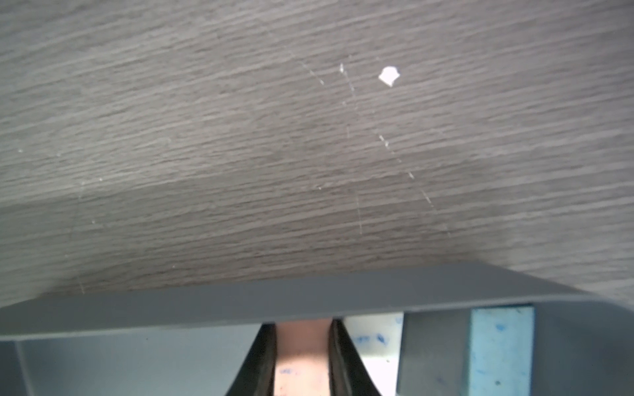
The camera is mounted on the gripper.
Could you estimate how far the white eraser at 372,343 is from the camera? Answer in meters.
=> roughly 0.094 meters
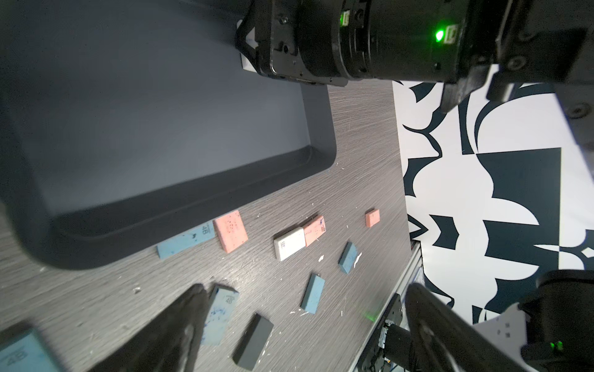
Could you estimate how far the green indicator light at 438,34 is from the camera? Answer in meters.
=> roughly 0.091 meters
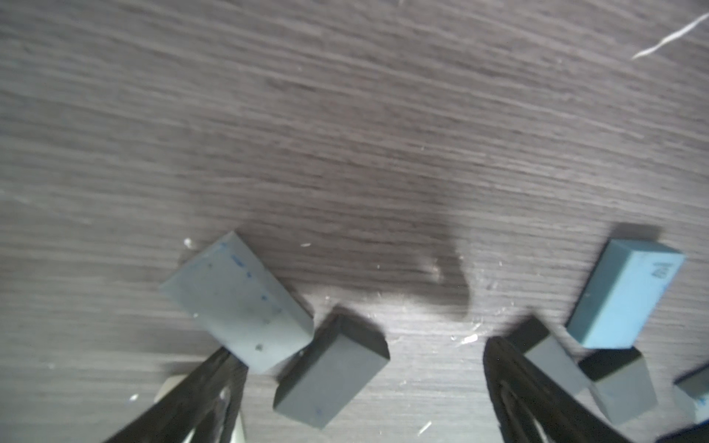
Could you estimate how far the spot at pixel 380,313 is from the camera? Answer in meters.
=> roughly 0.096 meters
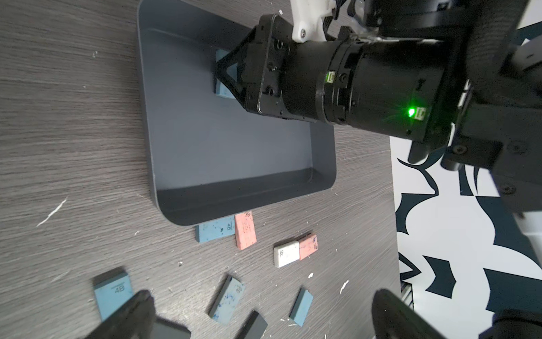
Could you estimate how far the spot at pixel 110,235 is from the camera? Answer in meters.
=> roughly 0.187 meters
